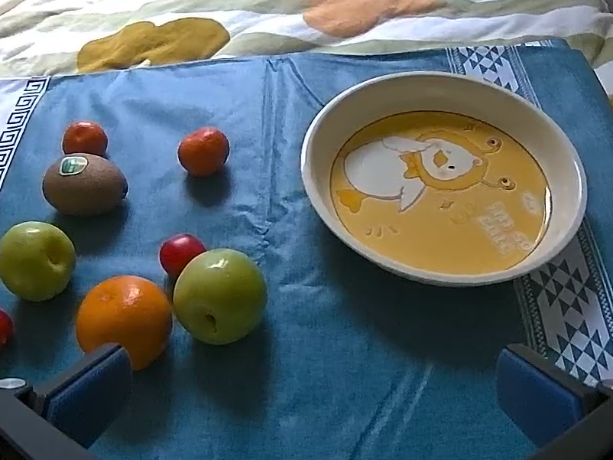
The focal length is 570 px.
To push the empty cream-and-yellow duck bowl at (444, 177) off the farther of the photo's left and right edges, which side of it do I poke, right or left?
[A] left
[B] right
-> B
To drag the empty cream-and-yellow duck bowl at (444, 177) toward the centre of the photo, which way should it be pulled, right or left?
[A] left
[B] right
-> A
